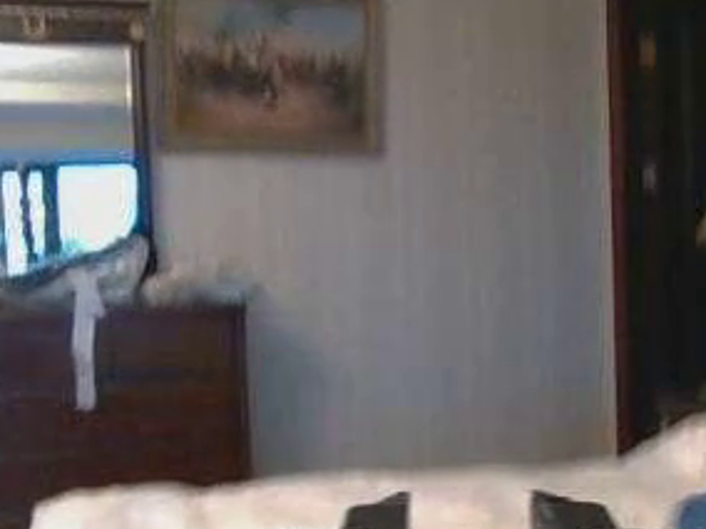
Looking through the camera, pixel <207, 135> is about 11.4 feet away.
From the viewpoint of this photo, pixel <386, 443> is 11.9 feet away.
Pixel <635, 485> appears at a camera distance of 5.1 feet.
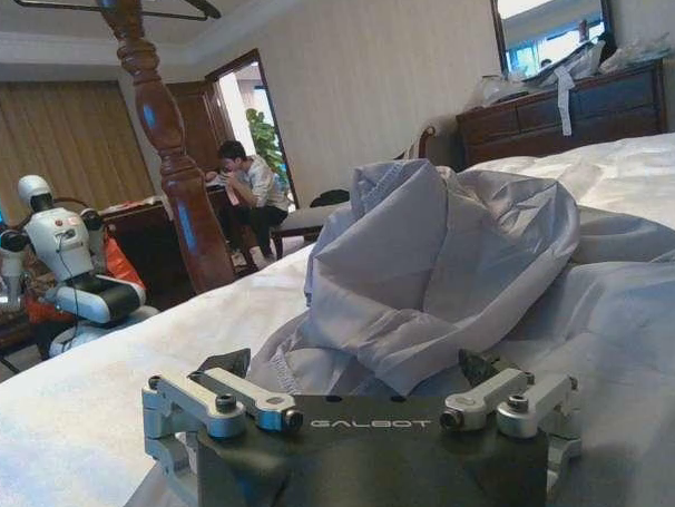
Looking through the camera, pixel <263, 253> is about 13.2 feet away.
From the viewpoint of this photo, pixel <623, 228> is 1.3 feet away.
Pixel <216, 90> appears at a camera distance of 16.6 feet.
